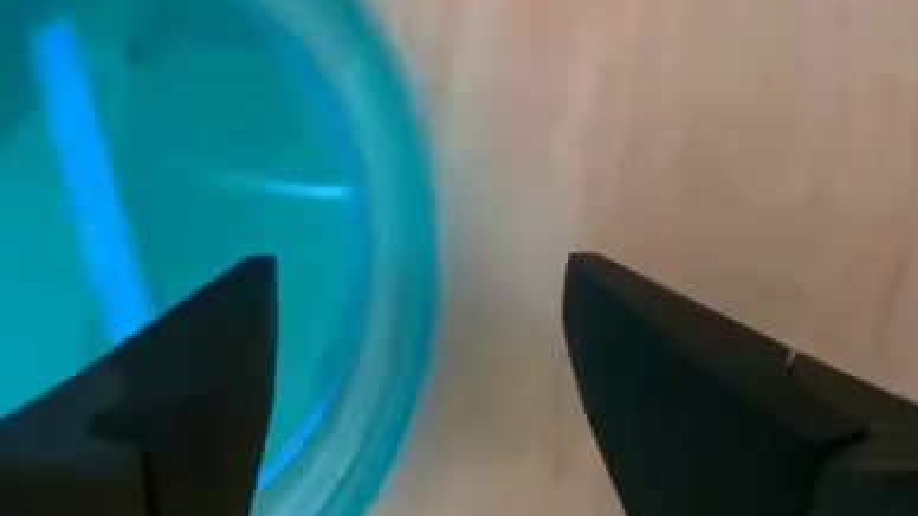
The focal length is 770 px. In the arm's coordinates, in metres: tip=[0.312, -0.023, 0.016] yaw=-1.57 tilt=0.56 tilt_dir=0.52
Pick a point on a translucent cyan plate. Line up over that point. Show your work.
Translucent cyan plate: at (112, 112)
Going straight down, the gripper lands at: (457, 293)
Gap right in the picture ≈ -0.075 m
Gap up in the picture ≈ 0.038 m
Picture right, in the arm's axes = (cos(yaw), sin(yaw)) = (cos(-1.57), sin(-1.57)) = (0.001, -1.000)
Picture up, in the arm's axes = (-sin(yaw), cos(yaw)) = (1.000, 0.001)
Move = gap right × picture right + gap up × picture up = -0.075 × (0.001, -1.000) + 0.038 × (1.000, 0.001) = (0.038, 0.075) m
Target = tip + move = (0.312, -0.023) + (0.038, 0.075) = (0.350, 0.052) m
Length of the move = √(0.038² + 0.075²) = 0.084 m
Lined up before moving (within 0.02 m)? 0.084 ≥ 0.02, so no
